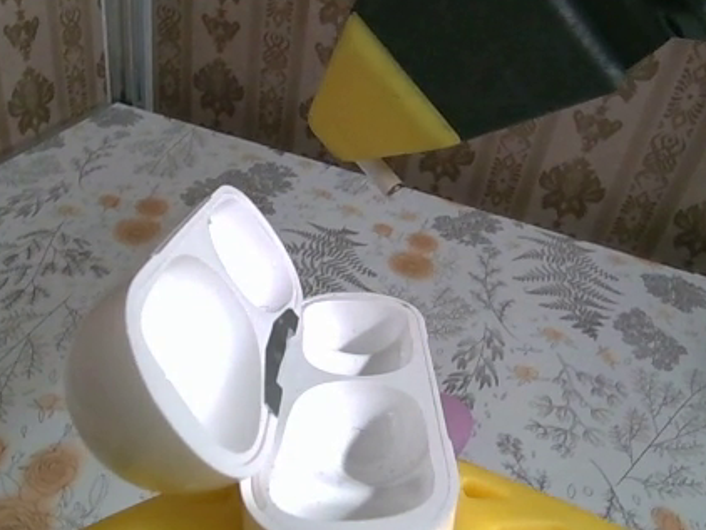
The camera's distance to the charging case at <343, 482> comes out to 0.067 metres.
The range from the camera to the spot at <685, 199> is 0.664 metres.
The spot at <250, 438> sits 0.065 metres from the camera.
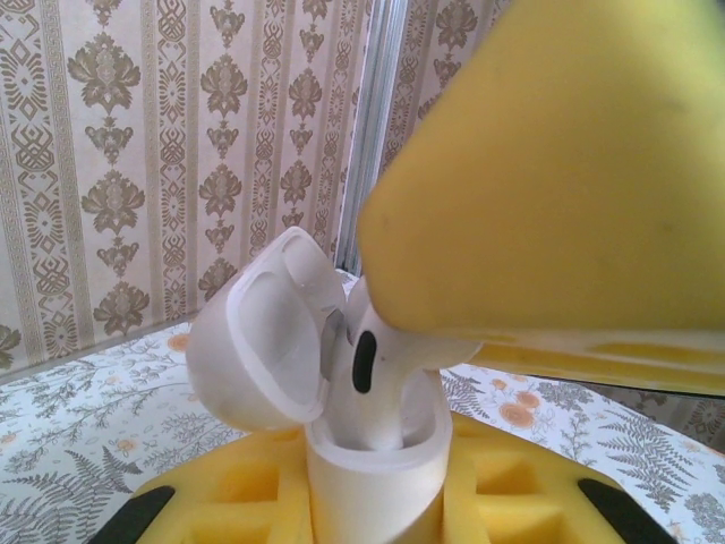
The camera's distance to the white charging case at <374, 469> comes out to 0.054 metres.
The range from the camera to the spot at <58, 126> is 0.427 metres.
The spot at <636, 468> sits 0.471 metres from the camera.
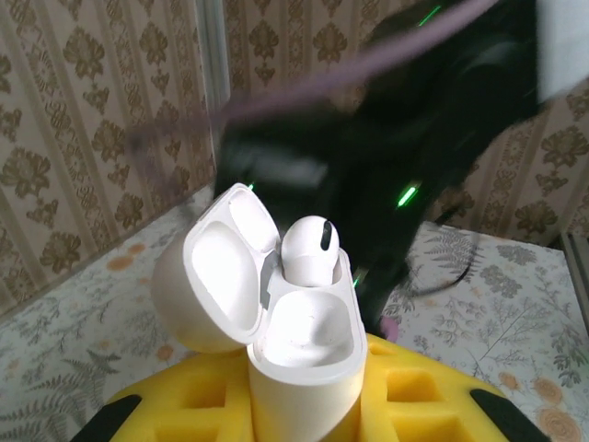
The camera's distance to the charging case at <304, 354> comes out to 0.065 metres.
The range from the camera to the spot at <411, 175> is 0.175 metres.
The spot at <573, 180> sits 0.603 metres from the camera.
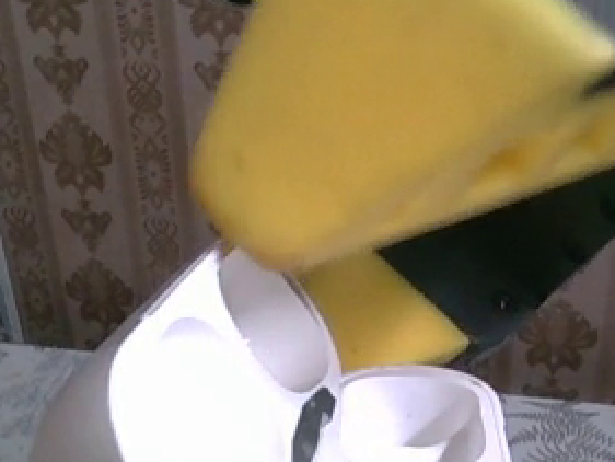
The camera's distance to the spot at <265, 33> comes out to 0.082 metres.
The range from the camera to the spot at <128, 47> is 0.717 metres.
The spot at <519, 55> sits 0.075 metres from the camera.
